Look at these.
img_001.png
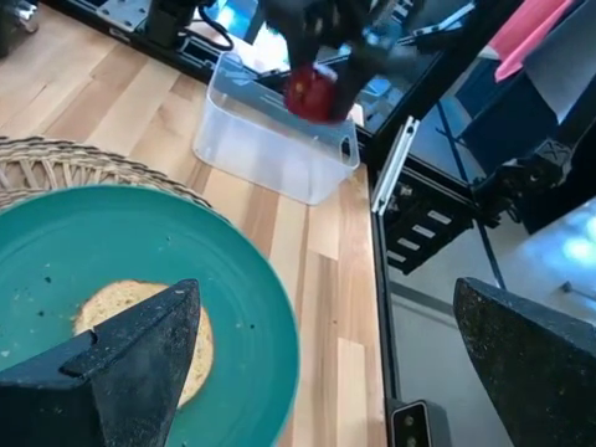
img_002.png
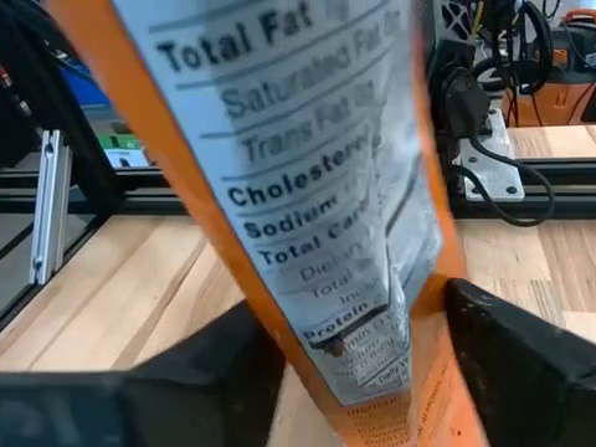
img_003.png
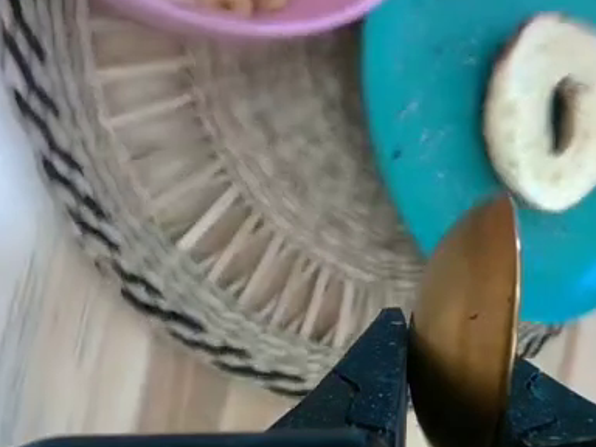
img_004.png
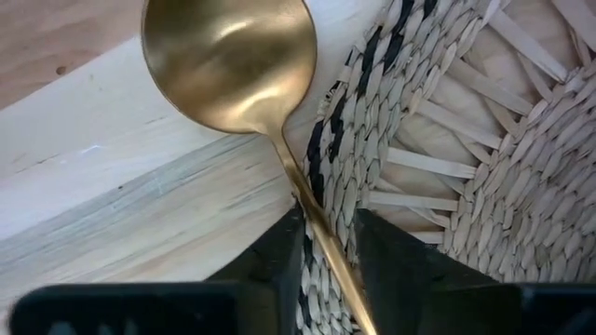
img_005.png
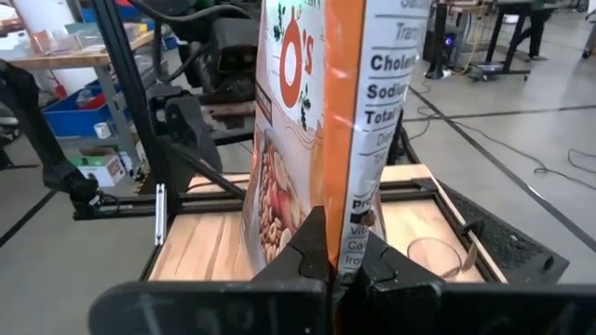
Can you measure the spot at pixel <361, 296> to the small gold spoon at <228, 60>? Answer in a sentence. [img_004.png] I'd say 3.9 in.
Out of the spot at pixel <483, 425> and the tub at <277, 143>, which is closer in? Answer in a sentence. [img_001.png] The tub at <277, 143> is closer to the camera.
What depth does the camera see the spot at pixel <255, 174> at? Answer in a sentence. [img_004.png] It's 4.5 in away.
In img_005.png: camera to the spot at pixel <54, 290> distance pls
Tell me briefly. Somewhere near 75.4 in.
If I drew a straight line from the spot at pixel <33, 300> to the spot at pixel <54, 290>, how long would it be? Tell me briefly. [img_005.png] ~4.0 in
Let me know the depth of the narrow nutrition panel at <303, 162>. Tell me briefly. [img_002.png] Estimated at 2.1 in.
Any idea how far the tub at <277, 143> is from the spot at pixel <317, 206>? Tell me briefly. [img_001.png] About 4.7 in.
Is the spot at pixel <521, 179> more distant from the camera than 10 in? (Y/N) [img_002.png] Y
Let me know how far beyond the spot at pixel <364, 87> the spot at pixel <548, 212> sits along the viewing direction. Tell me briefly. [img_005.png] Close to 86.8 in.
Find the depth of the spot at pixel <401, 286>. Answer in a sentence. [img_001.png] I'd estimate 77.7 in.
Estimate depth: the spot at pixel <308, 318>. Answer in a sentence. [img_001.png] That's 16.3 in.
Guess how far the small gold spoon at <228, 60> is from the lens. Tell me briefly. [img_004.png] 3.9 in, roughly.
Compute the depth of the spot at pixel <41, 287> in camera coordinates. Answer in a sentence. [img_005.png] It's 76.4 in away.
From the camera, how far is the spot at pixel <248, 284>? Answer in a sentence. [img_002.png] It's roughly 2.6 in from the lens.
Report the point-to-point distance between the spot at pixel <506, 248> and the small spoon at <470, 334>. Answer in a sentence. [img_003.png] My estimate is 0.6 in.
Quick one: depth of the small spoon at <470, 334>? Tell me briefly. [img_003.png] 2.8 in from the camera.
